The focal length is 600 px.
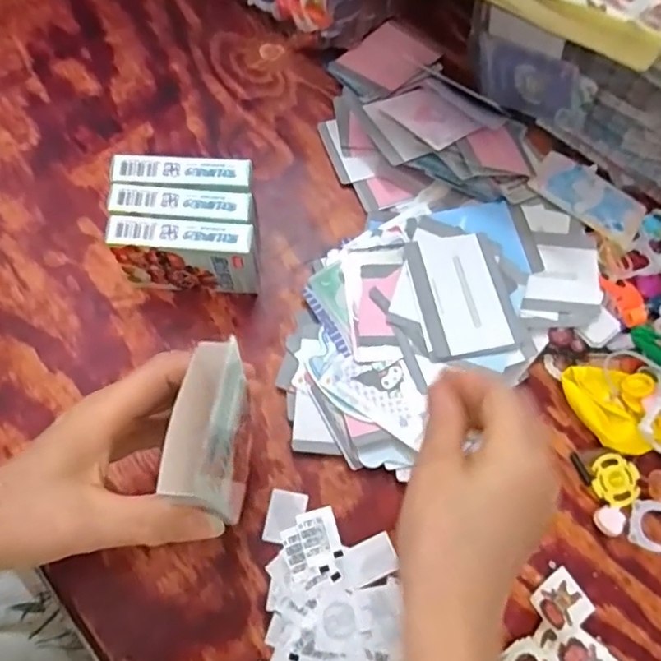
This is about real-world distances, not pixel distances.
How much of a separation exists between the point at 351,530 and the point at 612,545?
0.168 meters

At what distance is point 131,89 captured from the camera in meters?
0.509

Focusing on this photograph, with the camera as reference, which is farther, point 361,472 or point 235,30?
point 235,30

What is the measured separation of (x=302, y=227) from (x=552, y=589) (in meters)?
0.301

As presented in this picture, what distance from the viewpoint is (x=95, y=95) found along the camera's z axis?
503 mm

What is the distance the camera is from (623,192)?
474 millimetres

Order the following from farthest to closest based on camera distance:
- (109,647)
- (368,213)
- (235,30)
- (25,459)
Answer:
(235,30) → (368,213) → (109,647) → (25,459)

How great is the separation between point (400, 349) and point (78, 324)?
0.227 m

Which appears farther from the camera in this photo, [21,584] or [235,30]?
[235,30]

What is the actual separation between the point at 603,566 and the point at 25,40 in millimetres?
609

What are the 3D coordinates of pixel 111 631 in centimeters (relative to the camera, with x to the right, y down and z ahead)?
(-12.9, 17.7, 35.1)

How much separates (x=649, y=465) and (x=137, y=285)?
1.230ft

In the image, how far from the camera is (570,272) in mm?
430

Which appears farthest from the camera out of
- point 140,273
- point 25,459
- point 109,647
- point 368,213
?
point 368,213

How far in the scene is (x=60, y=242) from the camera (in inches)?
17.60

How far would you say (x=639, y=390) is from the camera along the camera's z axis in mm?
392

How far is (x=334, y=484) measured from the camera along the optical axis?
1.279 ft

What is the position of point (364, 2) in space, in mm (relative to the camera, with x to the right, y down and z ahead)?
(28, -274, 498)

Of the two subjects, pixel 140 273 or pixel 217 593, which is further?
pixel 140 273

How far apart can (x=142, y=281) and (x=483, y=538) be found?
29.1cm

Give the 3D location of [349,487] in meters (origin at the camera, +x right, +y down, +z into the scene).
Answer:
(0.013, 0.103, 0.389)

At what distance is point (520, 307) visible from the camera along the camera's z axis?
42.0cm

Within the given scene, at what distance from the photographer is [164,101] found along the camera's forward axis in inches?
19.79
